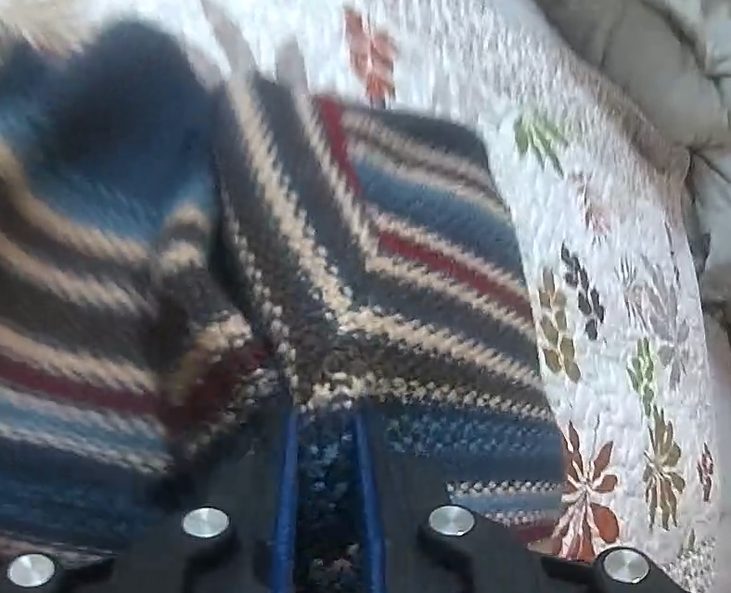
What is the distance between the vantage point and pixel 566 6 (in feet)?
2.364

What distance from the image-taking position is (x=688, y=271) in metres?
0.741

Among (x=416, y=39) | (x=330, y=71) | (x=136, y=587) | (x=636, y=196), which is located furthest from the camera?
(x=636, y=196)

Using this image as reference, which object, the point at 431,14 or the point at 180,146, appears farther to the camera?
the point at 431,14

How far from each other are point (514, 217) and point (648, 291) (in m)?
0.269

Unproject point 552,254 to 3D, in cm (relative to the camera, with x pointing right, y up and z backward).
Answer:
(16.2, 3.5, -47.2)

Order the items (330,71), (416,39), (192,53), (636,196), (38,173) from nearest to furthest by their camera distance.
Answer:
(38,173)
(192,53)
(330,71)
(416,39)
(636,196)

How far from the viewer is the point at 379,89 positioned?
38.1 cm

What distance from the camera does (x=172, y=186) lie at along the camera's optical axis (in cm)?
18.8

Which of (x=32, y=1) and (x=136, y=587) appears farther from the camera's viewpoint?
(x=32, y=1)

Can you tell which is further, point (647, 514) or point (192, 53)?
point (647, 514)

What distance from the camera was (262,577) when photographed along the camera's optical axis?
0.242ft

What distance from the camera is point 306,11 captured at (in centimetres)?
35.6

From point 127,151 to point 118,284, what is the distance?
0.051m

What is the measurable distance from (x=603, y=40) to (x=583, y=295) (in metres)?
0.472

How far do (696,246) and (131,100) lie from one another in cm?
83.9

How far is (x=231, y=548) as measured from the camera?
7.8cm

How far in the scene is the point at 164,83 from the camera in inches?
7.89

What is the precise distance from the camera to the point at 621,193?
0.662 metres

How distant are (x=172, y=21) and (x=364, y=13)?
0.636ft

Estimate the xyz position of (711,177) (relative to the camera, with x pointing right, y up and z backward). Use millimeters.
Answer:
(554, 179, -770)

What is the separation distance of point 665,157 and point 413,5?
0.518 metres

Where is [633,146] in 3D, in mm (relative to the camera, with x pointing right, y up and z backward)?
(402, 216, -759)
